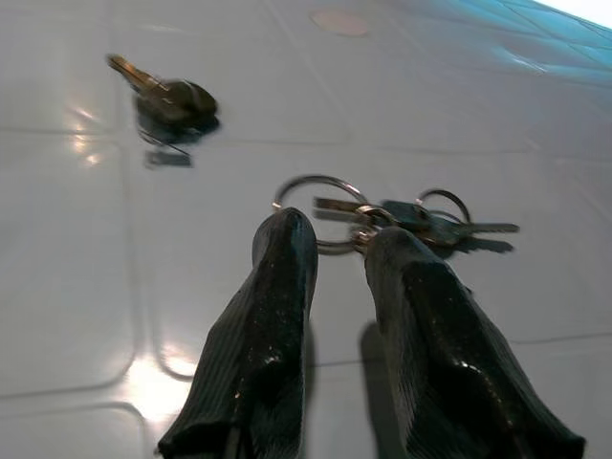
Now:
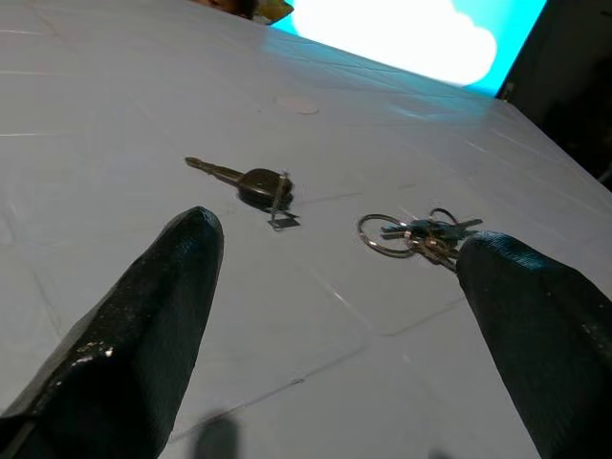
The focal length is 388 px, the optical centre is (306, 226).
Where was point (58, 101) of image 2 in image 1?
out of view
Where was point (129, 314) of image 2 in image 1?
on the gripper
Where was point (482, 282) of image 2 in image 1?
on the gripper
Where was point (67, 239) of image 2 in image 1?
out of view
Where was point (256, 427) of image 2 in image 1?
out of view
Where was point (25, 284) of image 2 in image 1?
out of view
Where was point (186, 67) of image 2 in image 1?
out of view
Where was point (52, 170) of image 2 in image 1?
out of view
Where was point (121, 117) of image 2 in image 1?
out of view
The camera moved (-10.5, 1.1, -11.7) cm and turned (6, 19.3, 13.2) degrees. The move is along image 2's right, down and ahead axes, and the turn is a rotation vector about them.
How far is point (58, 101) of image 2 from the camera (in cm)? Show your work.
Same point in image 1: out of view, so can't triangulate
Depth ≈ 27.8 cm
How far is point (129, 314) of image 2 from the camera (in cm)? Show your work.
Same point in image 1: it moves with the camera, so can't triangulate
Depth ≈ 6.1 cm
